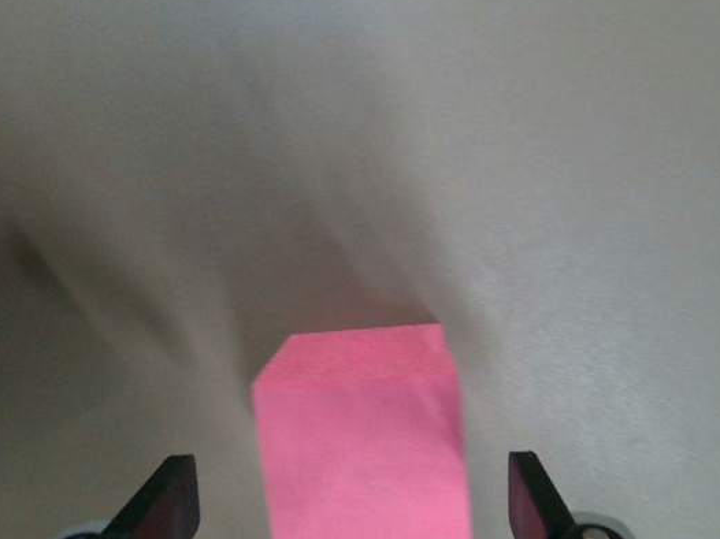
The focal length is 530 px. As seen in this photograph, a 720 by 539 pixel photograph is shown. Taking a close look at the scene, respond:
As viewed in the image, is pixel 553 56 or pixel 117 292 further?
pixel 117 292

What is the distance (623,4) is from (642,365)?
136 mm

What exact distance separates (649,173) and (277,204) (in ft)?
0.46

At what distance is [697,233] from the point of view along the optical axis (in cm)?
19.4

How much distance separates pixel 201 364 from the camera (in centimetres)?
21.6

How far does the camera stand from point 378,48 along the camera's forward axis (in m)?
0.19

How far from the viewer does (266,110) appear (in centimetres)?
20.0

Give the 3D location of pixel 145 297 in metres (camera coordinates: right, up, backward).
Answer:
(-0.084, -0.011, -0.213)

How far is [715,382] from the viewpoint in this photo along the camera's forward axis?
0.659 ft

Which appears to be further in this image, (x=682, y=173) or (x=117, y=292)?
(x=117, y=292)

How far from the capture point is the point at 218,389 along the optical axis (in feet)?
0.71

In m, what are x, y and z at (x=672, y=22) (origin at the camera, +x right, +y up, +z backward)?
(0.114, 0.090, -0.185)

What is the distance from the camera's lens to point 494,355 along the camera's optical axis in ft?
0.68

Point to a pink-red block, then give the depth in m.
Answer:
(366, 463), 0.153 m

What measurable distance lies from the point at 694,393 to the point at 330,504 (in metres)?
0.15

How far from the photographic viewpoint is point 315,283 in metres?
0.21

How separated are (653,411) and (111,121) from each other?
24.0cm
